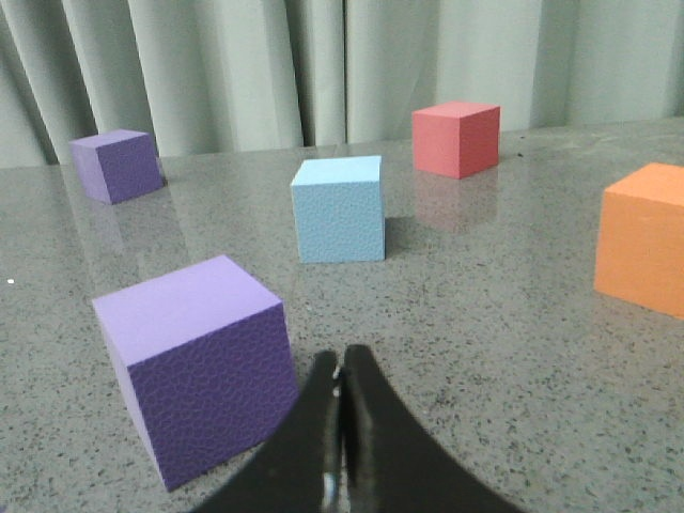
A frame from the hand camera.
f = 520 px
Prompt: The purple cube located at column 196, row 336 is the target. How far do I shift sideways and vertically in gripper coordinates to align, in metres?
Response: 0.055 to the left, 0.028 down

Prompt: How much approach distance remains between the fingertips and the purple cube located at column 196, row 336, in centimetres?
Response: 7.0

